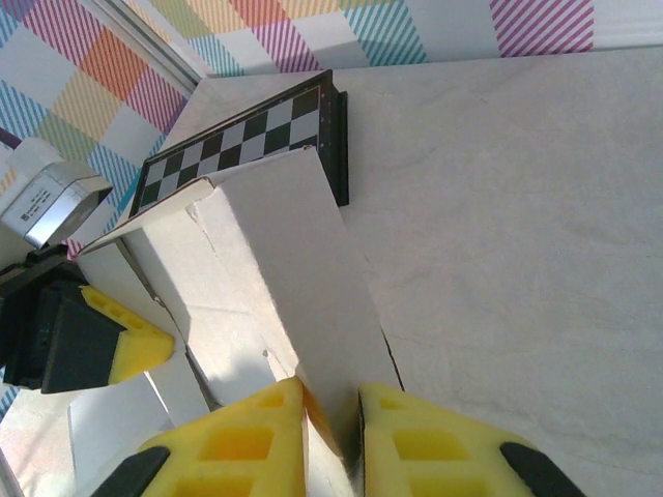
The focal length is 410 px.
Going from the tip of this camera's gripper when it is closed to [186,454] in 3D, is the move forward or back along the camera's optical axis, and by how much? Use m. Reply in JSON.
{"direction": "back", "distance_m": 0.031}

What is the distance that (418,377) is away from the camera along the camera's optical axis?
1.117 feet

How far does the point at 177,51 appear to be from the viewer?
0.748 m

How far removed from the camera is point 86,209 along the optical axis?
22.7cm

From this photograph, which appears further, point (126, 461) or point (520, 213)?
point (520, 213)

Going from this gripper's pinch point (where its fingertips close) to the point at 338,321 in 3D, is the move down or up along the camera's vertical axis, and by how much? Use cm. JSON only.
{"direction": "up", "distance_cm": 1.9}

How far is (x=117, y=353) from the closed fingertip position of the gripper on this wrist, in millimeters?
180

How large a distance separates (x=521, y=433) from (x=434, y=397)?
66 millimetres

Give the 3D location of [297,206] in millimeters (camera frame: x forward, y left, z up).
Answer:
(88, 6, 9)

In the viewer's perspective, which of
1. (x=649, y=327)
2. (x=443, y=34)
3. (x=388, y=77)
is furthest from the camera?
(x=388, y=77)

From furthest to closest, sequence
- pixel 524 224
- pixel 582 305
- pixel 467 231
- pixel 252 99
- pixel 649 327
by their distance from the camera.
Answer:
pixel 252 99 > pixel 467 231 > pixel 524 224 > pixel 582 305 > pixel 649 327

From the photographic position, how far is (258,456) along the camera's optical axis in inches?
2.79

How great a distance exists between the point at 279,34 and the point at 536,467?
2.057ft

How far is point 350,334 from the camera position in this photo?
0.315 feet

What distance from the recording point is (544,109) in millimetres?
381

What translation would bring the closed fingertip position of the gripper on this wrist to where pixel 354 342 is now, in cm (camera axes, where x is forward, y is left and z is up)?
(0.4, -0.5, 1.3)

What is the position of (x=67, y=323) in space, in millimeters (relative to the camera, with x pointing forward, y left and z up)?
(216, 138, -39)

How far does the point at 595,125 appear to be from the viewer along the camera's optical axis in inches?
13.77

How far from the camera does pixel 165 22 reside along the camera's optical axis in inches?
26.74

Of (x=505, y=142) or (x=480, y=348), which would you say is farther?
(x=505, y=142)

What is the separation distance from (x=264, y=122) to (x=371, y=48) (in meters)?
0.166

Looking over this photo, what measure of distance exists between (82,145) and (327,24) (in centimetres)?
47.9

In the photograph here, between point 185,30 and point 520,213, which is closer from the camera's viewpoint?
point 520,213

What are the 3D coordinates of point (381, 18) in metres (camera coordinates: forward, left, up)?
(0.467, -0.064, 0.268)

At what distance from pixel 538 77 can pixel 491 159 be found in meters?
0.099

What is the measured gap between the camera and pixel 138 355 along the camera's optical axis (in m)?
0.233

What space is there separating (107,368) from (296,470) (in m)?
0.205
